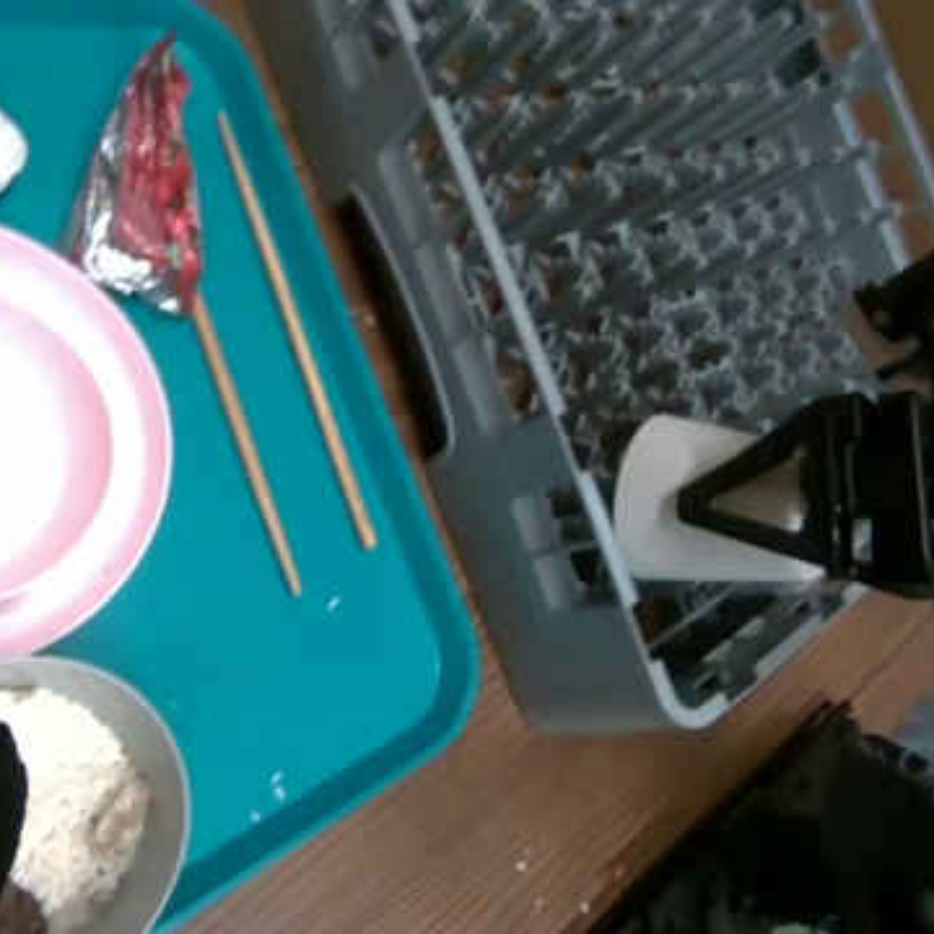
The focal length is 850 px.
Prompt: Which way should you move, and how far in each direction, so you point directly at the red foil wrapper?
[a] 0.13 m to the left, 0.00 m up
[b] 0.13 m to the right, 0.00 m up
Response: a

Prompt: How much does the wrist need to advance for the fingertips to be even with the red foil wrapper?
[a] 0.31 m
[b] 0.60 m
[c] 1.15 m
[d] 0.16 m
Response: a

